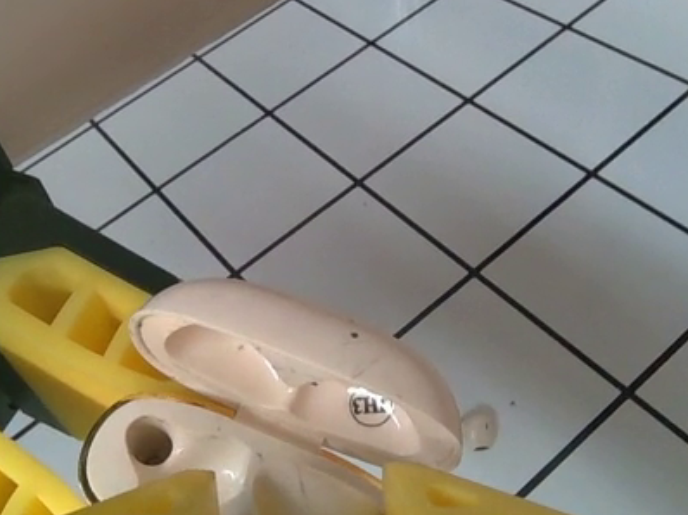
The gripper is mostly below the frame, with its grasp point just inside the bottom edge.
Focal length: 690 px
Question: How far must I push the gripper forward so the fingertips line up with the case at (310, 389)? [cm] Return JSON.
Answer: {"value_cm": 2.0}

